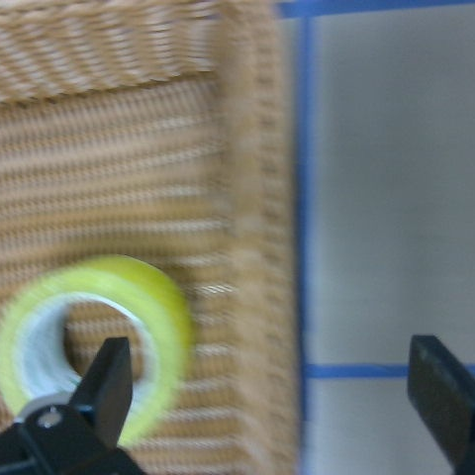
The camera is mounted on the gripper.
* **gripper lateral delta to the tape at pixel <33, 368>:** left by 13.7 centimeters
* **EE vertical move in image to aim at the tape at pixel <33, 368>:** down
